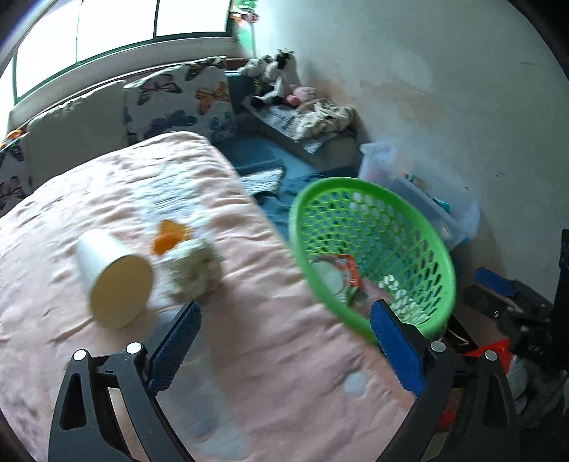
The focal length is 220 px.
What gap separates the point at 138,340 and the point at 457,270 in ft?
3.362

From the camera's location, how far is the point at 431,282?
302mm

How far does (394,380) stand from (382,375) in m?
0.016

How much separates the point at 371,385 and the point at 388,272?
0.949 ft

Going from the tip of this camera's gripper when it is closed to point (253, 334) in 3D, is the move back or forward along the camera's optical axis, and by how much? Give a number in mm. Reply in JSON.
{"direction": "forward", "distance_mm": 48}

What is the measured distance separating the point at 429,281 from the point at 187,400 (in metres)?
0.370

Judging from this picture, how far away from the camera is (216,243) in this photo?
0.235 metres

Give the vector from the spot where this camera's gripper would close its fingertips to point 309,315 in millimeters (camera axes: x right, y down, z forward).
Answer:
(25, 33, 64)

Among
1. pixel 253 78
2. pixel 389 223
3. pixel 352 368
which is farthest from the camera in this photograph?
pixel 253 78

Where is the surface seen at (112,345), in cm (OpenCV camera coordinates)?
(-15.9, 9.6, 13.9)

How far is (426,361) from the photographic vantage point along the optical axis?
6.0 cm

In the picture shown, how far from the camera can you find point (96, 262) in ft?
0.415

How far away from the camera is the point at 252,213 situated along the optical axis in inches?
10.83

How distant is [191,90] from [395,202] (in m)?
1.026

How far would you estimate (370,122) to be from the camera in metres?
0.837

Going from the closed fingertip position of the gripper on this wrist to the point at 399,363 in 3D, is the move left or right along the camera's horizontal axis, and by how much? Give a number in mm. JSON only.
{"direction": "right", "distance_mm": 49}

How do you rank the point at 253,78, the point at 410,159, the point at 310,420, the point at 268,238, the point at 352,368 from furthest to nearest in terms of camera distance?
the point at 253,78 → the point at 410,159 → the point at 268,238 → the point at 352,368 → the point at 310,420

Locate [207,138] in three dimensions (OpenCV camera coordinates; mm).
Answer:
(-388, -526, 976)

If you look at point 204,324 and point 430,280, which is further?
point 430,280

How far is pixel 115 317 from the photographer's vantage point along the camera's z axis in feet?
0.459

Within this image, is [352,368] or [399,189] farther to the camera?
[399,189]

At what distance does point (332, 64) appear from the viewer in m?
0.819

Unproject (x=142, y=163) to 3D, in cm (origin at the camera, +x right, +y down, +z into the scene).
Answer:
(-25.9, -14.3, 32.1)

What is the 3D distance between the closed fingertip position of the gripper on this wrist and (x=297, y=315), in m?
0.072

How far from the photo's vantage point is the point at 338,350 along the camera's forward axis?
17.6 cm

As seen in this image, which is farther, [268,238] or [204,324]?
[268,238]

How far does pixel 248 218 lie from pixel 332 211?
0.171 meters
